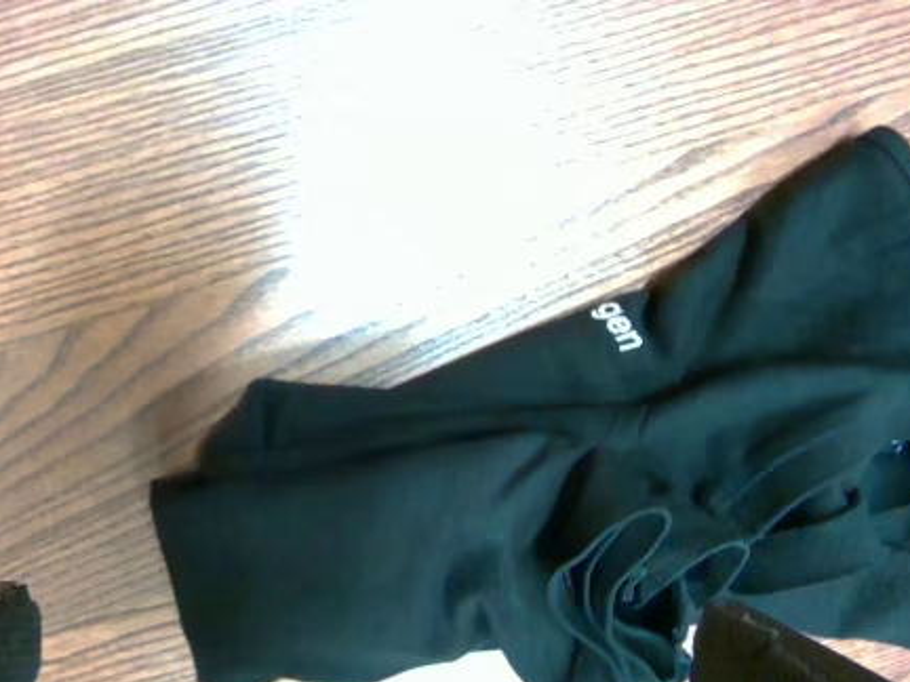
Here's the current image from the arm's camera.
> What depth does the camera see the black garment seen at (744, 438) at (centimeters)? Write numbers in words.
Twenty-eight centimetres.
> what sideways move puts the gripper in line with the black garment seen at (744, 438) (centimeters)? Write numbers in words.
Right sixteen centimetres.
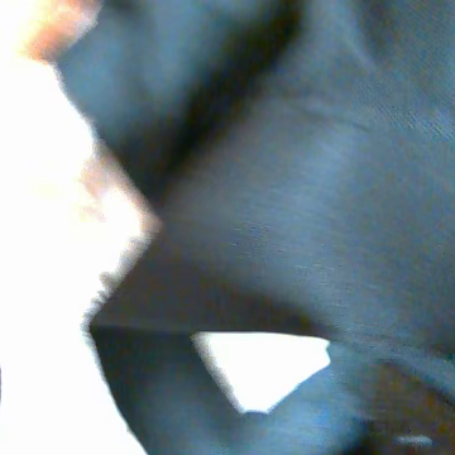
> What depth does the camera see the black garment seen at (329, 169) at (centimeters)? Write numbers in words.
Twelve centimetres.
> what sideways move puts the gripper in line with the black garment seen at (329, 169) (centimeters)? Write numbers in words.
Right four centimetres.
